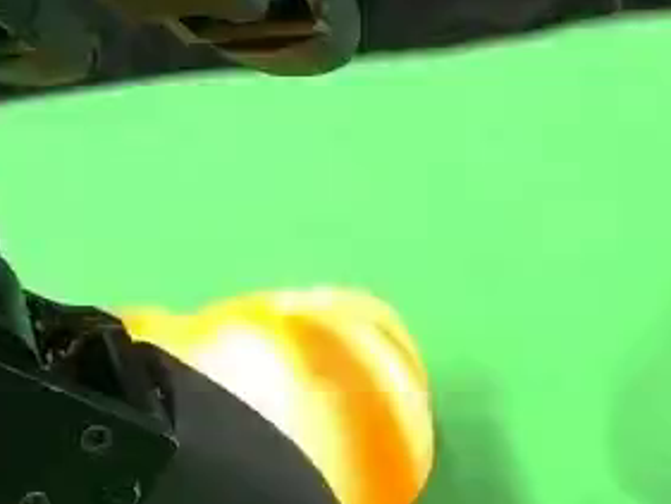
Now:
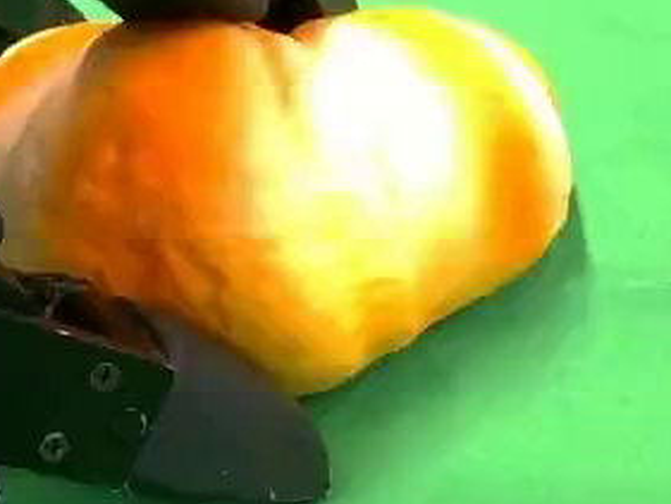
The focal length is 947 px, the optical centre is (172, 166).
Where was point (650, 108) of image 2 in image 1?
[503, 348]
